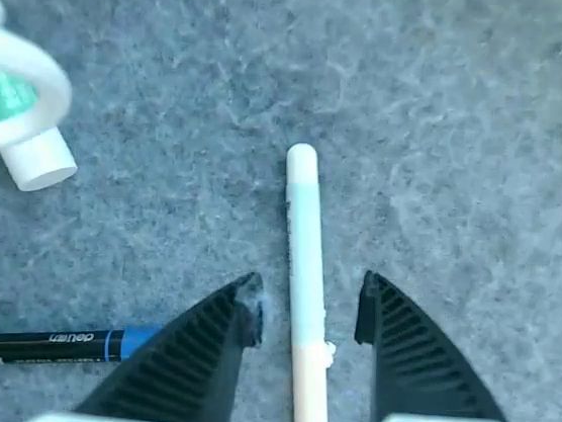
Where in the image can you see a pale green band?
(303,240)

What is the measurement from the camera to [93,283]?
171 mm

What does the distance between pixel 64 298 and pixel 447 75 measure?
168 mm

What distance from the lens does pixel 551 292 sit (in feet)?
0.582

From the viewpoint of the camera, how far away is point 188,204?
0.172 metres

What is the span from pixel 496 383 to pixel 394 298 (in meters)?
0.092

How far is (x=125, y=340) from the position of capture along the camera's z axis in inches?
6.34

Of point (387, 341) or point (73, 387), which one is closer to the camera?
point (387, 341)

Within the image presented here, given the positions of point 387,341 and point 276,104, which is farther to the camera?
point 276,104

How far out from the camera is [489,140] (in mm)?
177

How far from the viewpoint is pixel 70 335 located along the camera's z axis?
162 mm

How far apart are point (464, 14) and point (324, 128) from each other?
7.2 centimetres

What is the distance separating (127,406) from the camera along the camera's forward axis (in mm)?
82

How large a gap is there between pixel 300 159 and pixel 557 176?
0.340 feet

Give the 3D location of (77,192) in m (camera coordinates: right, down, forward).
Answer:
(-0.075, -0.007, 0.171)

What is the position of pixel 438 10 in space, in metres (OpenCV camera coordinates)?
(0.062, -0.079, 0.177)

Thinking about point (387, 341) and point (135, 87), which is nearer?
point (387, 341)

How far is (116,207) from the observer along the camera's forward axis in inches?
6.73
